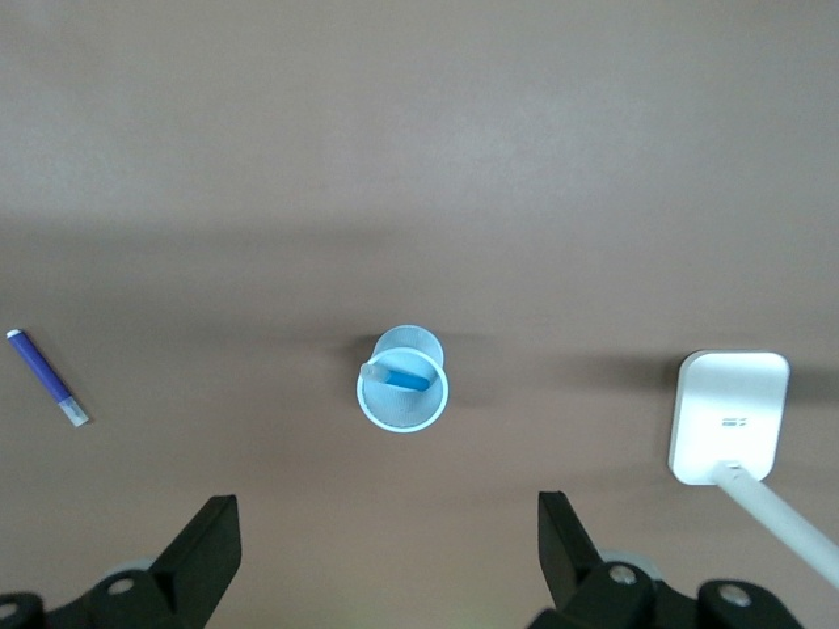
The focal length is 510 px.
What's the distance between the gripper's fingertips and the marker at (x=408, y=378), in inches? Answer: It's 16.5 in.
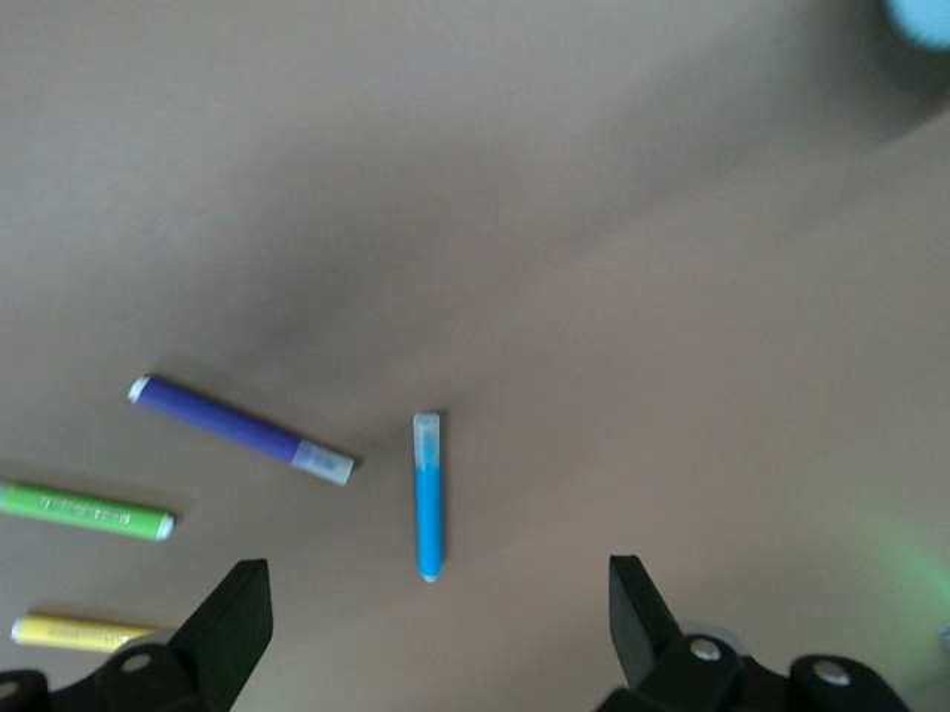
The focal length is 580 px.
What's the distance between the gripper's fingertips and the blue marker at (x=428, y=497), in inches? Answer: It's 8.1 in.
